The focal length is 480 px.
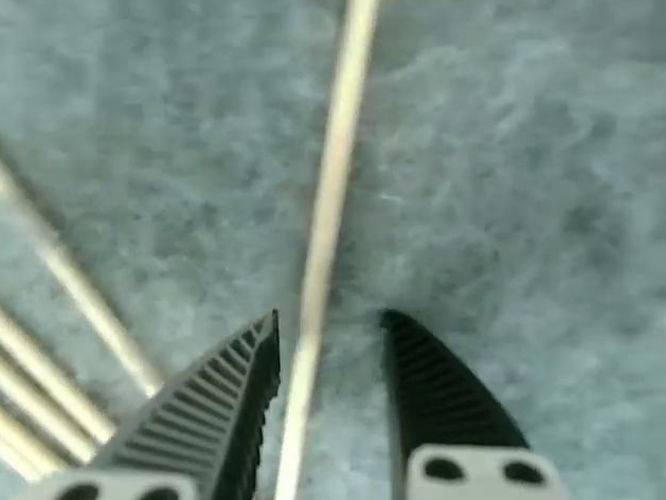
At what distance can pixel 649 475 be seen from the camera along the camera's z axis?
0.136 meters

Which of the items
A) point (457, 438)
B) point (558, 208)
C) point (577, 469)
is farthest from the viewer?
point (577, 469)

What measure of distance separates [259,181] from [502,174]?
0.056 m

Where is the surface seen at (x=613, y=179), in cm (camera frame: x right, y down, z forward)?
(6.0, -1.5, 10.4)

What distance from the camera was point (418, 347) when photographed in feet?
0.352

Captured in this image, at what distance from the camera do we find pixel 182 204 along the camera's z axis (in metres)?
0.121

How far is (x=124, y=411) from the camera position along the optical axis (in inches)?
6.11

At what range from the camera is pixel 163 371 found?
0.478 feet

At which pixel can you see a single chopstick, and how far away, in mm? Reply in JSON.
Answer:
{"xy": [329, 197], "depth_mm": 112}

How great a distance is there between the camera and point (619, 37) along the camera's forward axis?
9.3cm

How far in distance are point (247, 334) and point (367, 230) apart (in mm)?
37

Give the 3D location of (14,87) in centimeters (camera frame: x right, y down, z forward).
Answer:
(-7.4, -3.8, 11.0)

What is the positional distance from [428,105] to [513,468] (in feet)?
0.229

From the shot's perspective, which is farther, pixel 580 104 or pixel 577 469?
pixel 577 469

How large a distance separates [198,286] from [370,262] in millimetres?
48

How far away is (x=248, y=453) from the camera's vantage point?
0.092 meters

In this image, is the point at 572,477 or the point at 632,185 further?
the point at 572,477

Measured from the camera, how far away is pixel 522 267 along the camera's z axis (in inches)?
4.52
